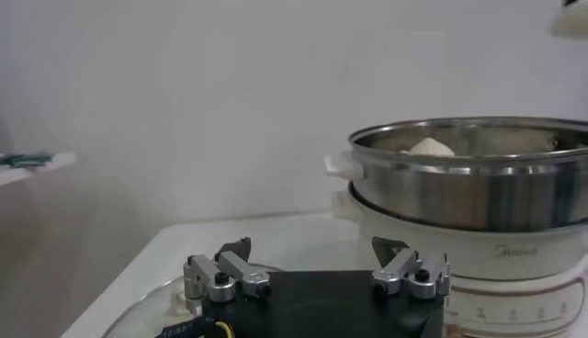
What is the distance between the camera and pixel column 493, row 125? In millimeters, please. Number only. 476
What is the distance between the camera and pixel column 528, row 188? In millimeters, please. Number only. 263
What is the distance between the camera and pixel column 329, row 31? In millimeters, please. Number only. 631
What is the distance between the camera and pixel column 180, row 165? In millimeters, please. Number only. 706
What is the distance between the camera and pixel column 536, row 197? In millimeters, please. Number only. 265
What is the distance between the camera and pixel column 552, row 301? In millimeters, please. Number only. 303
